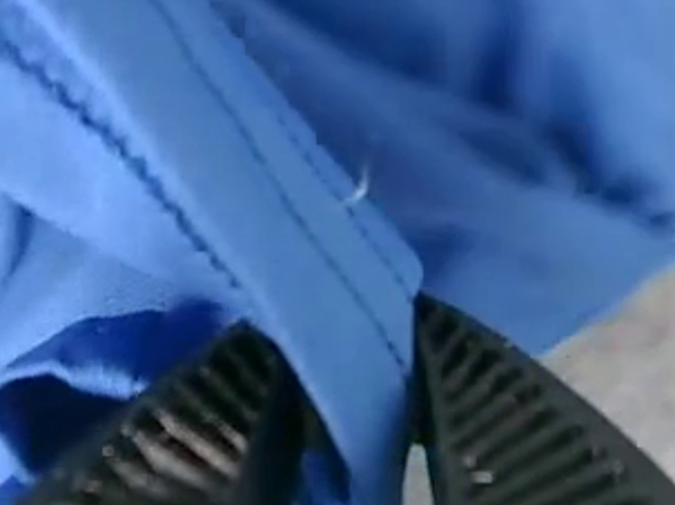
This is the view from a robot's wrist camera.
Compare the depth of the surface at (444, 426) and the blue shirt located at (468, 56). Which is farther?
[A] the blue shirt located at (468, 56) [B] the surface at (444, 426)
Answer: A
